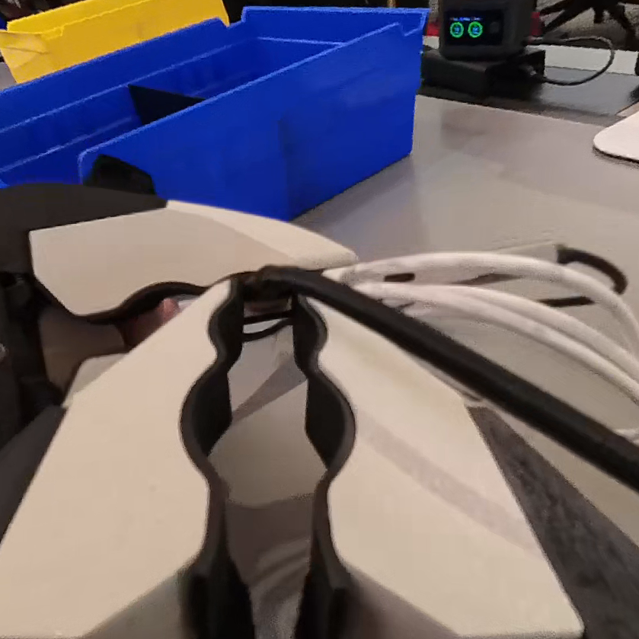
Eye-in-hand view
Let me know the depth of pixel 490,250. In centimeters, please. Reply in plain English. Along the camera's viewing axis, pixel 490,250 is 38 centimeters out.
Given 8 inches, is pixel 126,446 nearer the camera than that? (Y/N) Y.
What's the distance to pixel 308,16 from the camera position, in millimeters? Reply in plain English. Pixel 308,16 has a depth from the camera of 531 millimeters.
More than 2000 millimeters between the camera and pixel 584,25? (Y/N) Y.
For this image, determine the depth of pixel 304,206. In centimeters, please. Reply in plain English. The camera sees pixel 304,206 at a depth of 45 centimeters.
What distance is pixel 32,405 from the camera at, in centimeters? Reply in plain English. The distance between the lens and pixel 32,405 is 17 centimeters.
